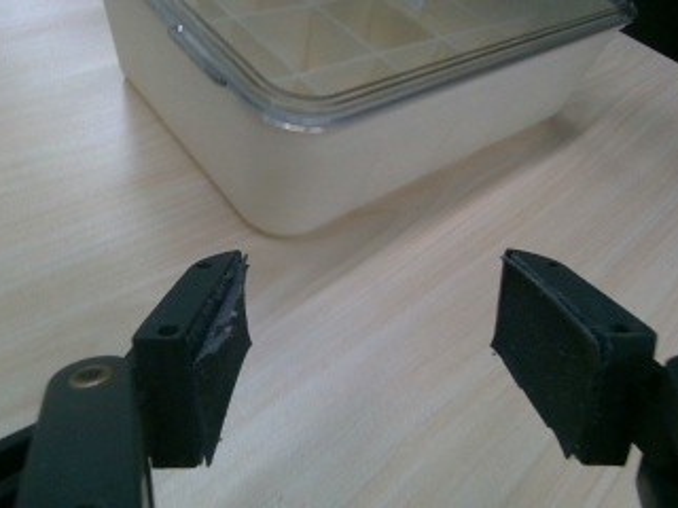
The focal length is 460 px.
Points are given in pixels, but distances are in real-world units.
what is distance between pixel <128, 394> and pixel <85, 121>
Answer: 24.5 centimetres
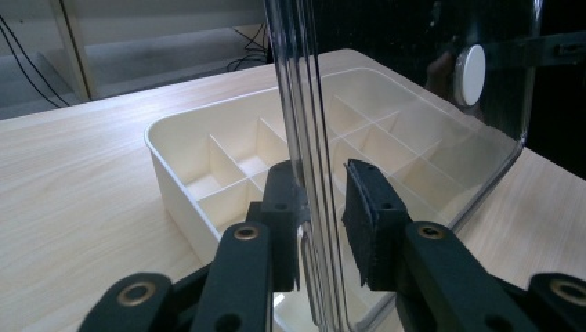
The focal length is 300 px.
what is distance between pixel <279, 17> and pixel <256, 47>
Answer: 219.6 centimetres
